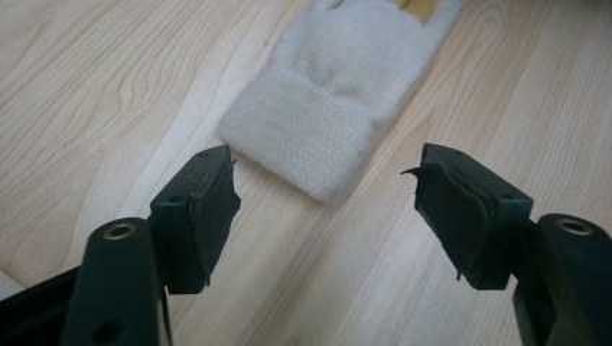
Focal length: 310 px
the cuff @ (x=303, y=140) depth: 16 cm
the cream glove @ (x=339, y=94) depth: 17 cm
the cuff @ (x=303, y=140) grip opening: 7 cm
